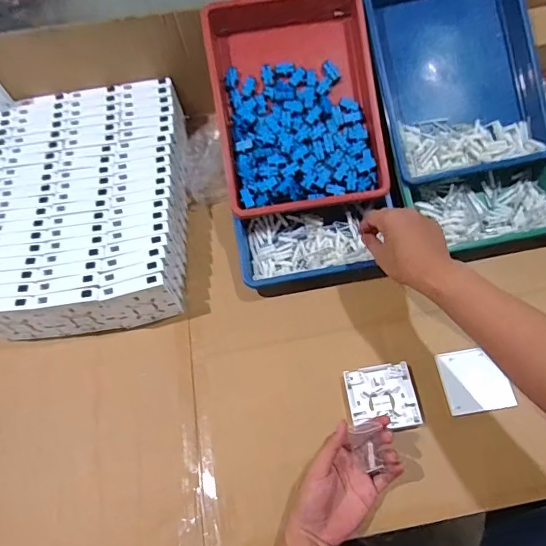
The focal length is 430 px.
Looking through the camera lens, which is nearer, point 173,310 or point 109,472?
point 109,472

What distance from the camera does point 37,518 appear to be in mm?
524

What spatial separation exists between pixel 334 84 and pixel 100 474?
25.93 inches

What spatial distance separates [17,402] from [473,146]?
2.519 ft

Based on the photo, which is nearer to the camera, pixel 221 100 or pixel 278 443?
pixel 278 443

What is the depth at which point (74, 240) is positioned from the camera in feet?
2.118

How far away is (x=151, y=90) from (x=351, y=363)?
56.3 centimetres

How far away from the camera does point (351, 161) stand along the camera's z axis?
2.185 feet

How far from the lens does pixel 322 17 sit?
714mm

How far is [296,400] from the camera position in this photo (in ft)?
1.940

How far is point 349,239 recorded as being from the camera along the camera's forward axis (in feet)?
2.145

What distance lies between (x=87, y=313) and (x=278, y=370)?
0.905ft

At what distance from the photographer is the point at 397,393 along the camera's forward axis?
21.03 inches

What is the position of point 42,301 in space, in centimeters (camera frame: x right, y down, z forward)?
(-30.2, 4.4, 59.4)

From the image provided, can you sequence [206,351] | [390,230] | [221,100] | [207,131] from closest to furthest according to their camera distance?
[390,230] < [206,351] < [221,100] < [207,131]

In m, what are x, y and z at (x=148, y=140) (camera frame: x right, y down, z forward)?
(-0.191, -0.199, 0.730)

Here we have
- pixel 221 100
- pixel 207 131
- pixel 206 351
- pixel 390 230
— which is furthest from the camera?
pixel 207 131

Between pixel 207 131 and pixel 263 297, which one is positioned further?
pixel 207 131

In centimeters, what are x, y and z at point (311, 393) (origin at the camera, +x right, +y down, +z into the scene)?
(5.6, 17.6, 59.2)

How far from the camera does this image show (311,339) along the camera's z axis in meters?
0.619

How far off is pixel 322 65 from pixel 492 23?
27.7 cm

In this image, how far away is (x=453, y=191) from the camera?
66.6cm

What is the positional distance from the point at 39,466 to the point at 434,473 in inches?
20.25
